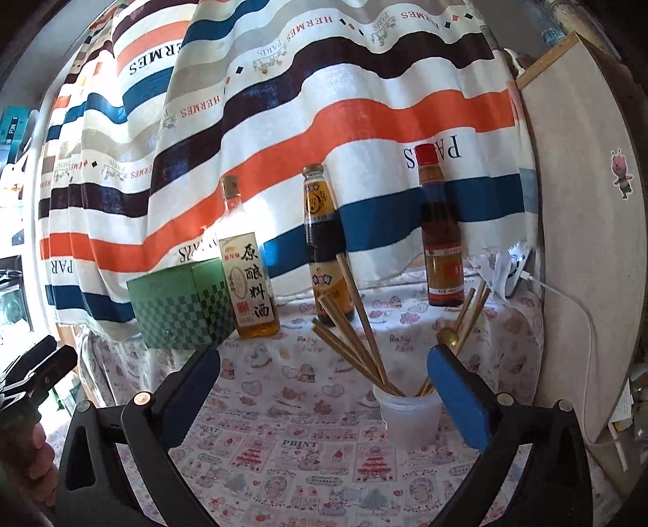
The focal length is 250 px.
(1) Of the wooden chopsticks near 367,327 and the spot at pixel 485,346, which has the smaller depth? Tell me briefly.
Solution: It looks like the wooden chopsticks near 367,327 is nearer.
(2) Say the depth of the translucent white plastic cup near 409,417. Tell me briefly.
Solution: That's 24.3 cm.
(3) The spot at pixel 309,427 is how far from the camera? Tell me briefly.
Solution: Approximately 34.5 cm.
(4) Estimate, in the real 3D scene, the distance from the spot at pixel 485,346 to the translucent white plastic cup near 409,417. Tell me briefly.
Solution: ~17.2 cm
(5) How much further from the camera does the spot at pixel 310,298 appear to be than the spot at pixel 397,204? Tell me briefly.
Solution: 13.7 cm behind.
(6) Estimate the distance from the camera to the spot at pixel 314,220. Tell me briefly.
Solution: About 35.4 cm.
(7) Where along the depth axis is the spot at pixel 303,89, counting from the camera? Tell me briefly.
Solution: I'd estimate 30.4 cm.
